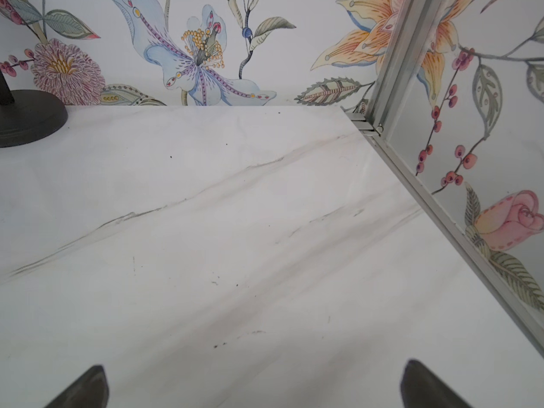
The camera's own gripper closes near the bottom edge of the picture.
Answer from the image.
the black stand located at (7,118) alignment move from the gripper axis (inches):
left 10.8, up 1.6
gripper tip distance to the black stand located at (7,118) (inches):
15.3
